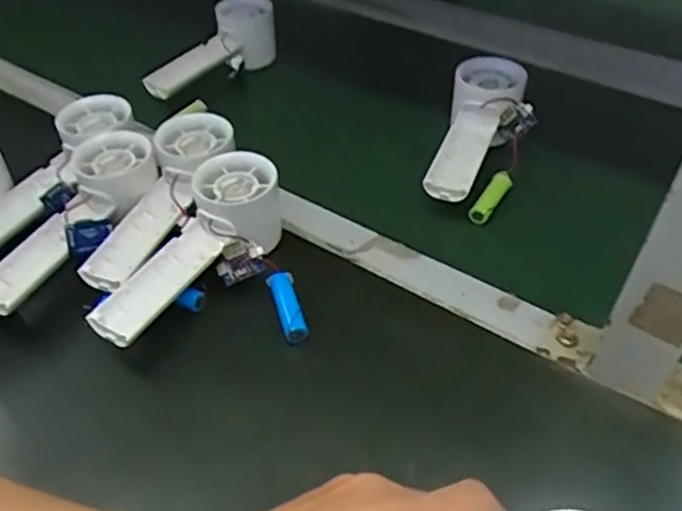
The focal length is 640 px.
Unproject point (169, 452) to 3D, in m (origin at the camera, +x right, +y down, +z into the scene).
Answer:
(-0.105, 0.120, 0.384)

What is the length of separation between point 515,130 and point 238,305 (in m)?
0.277

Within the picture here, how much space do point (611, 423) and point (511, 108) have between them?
271 millimetres

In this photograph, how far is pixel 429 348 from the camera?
40.3 cm

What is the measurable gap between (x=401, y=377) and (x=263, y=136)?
0.500 meters

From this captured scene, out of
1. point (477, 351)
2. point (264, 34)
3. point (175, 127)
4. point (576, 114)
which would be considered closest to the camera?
point (477, 351)

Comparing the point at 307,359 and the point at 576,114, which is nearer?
the point at 307,359

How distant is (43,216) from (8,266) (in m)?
0.051

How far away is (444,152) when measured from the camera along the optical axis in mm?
513

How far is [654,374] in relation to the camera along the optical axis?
0.358 meters

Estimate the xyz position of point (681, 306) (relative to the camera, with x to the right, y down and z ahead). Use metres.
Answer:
(0.167, 0.025, 0.322)

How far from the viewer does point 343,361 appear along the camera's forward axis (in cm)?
40.3

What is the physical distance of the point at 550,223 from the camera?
0.616 meters

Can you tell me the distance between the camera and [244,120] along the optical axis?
76.4cm

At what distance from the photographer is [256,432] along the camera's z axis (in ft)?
1.291

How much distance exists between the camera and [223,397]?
398 mm

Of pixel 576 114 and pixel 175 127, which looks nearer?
pixel 175 127

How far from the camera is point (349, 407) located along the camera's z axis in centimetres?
40.0

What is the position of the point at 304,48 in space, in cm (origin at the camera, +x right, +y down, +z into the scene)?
(-4.4, -24.4, 76.0)

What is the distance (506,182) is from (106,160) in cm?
30.8

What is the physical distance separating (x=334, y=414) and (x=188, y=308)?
115 mm

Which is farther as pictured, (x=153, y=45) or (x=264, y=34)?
(x=264, y=34)

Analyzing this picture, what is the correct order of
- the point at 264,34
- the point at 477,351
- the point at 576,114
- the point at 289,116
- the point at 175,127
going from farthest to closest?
the point at 289,116 → the point at 264,34 → the point at 576,114 → the point at 175,127 → the point at 477,351
